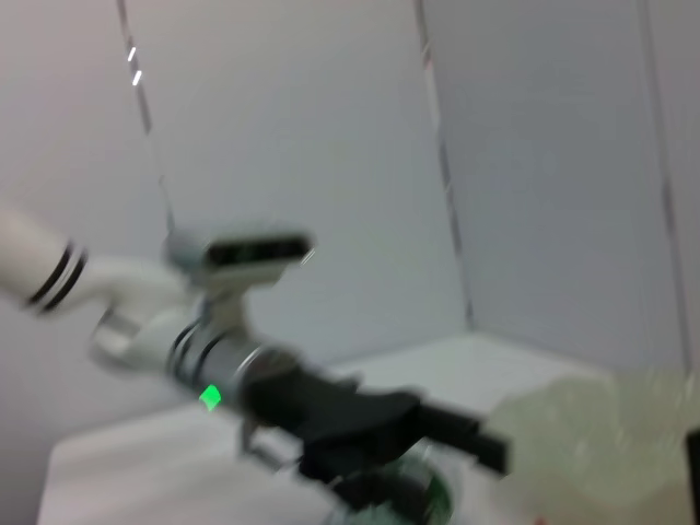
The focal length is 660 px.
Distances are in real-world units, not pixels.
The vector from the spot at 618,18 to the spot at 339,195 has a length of 43 cm.
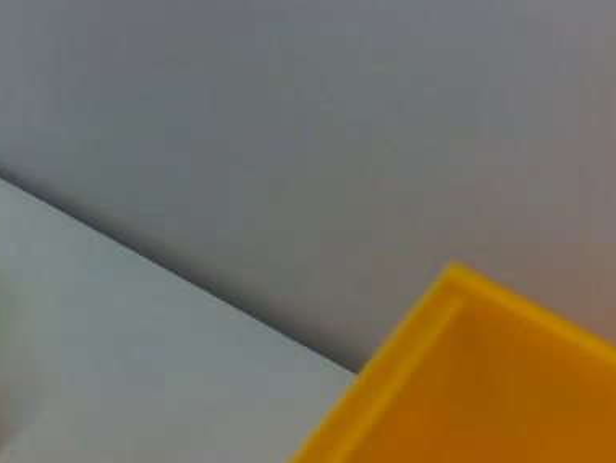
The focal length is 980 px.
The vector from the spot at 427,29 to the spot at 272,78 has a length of 7 cm.
